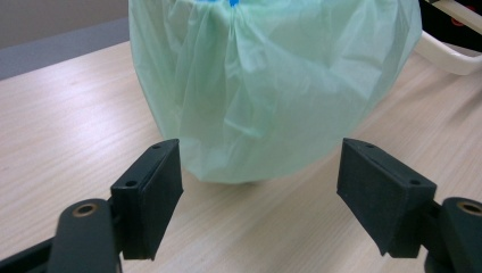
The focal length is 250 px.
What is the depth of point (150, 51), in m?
0.177
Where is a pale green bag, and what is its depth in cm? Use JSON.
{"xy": [267, 85], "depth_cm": 10.5}
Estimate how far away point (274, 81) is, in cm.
10.5
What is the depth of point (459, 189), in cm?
21.4
